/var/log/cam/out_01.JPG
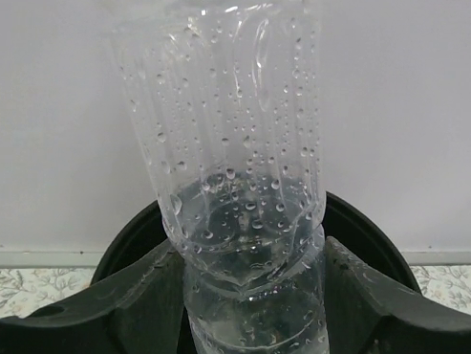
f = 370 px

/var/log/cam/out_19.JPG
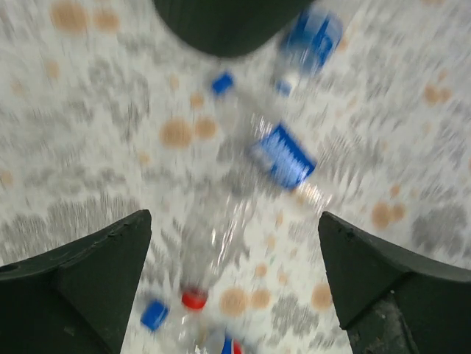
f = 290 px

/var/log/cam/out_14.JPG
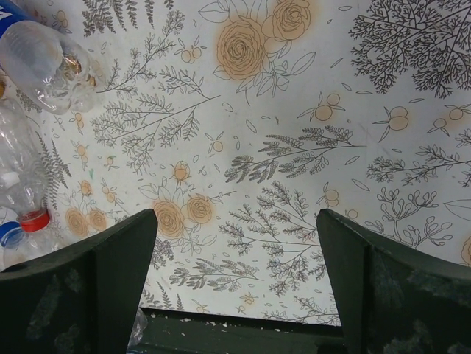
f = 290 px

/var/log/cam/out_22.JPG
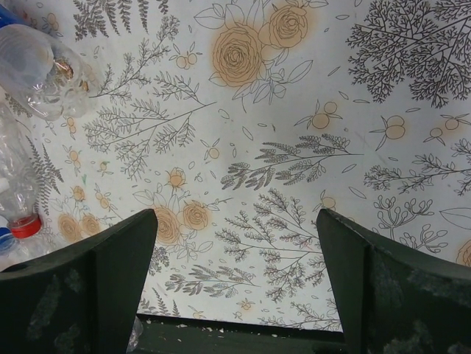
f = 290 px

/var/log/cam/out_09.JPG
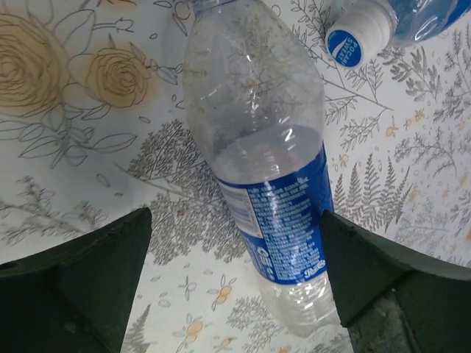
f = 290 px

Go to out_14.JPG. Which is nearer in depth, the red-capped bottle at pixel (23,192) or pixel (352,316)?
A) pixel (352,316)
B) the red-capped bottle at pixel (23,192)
A
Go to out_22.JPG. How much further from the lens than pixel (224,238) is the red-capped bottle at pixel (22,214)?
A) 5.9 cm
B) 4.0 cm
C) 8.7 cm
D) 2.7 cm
C
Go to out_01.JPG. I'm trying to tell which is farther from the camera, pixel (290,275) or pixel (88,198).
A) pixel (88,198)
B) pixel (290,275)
A
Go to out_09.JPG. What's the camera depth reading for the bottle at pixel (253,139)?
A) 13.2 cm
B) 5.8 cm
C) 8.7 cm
A
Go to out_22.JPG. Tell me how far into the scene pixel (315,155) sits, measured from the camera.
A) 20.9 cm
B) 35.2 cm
A
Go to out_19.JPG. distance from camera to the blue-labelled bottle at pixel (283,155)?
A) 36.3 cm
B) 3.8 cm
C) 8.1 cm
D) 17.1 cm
A
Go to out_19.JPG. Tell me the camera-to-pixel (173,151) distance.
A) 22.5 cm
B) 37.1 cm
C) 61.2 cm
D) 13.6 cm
B
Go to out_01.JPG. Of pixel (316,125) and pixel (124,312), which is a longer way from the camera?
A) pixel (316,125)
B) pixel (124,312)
A
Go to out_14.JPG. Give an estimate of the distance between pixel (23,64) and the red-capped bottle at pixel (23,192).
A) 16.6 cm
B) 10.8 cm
A
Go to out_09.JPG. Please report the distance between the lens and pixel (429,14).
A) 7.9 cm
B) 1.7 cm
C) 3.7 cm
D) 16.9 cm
D
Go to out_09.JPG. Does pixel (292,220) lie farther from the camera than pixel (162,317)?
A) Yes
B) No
B
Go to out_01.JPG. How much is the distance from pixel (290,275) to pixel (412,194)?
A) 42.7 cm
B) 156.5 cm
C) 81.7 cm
A
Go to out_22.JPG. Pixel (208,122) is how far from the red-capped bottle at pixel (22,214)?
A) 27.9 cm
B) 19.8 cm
A
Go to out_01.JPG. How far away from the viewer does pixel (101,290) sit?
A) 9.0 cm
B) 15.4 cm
A
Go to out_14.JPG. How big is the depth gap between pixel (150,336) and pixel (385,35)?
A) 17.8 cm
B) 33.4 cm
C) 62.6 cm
A
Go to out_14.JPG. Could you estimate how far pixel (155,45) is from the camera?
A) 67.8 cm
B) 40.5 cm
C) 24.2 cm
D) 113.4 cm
C
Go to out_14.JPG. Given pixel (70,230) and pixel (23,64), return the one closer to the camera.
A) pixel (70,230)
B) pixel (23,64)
B
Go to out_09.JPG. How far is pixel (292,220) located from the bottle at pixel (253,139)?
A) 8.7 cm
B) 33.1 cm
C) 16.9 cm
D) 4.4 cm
D
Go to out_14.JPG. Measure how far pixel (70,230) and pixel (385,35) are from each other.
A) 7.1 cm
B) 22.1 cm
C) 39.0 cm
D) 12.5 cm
C
